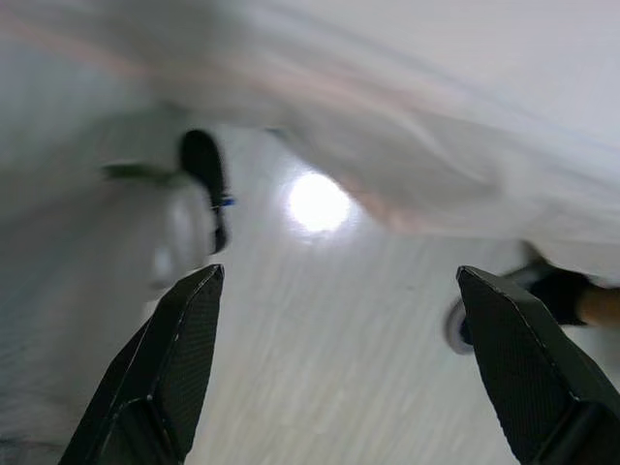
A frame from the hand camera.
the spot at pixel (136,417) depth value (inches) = 2.6
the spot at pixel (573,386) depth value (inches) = 2.6
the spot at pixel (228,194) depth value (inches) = 25.1
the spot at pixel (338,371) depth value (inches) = 28.1
